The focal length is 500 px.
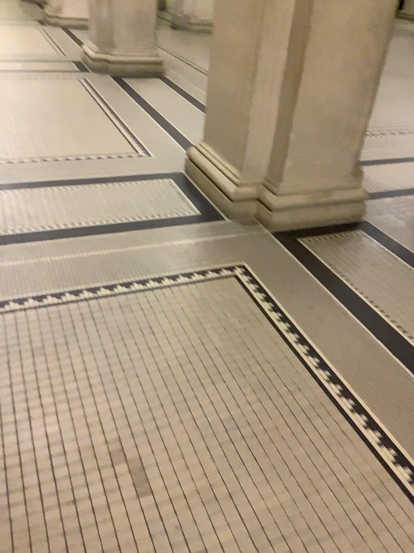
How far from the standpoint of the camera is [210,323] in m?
2.25

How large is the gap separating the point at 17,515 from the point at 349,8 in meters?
2.67

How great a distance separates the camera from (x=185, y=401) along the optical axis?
1850 millimetres

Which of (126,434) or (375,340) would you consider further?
(375,340)

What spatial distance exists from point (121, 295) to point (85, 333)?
1.02 ft

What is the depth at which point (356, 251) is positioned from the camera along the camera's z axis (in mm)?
2957

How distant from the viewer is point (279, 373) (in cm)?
202

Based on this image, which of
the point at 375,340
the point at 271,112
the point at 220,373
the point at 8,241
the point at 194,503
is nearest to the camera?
the point at 194,503

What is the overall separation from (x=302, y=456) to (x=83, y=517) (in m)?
0.72

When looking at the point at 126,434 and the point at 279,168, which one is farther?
the point at 279,168

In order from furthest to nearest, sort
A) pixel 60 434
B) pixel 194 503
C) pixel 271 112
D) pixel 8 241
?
1. pixel 271 112
2. pixel 8 241
3. pixel 60 434
4. pixel 194 503

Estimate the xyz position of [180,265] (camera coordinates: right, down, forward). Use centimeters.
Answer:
(-14, -6, 262)

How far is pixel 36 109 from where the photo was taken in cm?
468

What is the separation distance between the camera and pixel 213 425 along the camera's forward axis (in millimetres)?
1771

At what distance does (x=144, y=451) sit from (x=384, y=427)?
86 centimetres

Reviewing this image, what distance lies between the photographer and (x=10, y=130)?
164 inches

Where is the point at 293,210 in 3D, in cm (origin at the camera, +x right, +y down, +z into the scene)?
(53, -40, 305)

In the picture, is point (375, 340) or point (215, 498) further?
point (375, 340)

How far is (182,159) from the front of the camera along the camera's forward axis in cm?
391

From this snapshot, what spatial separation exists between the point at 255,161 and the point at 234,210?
1.10 feet

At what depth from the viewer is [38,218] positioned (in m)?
2.95

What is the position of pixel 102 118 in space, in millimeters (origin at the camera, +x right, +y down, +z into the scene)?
(-973, -1463, 4625)

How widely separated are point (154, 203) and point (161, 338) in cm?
132
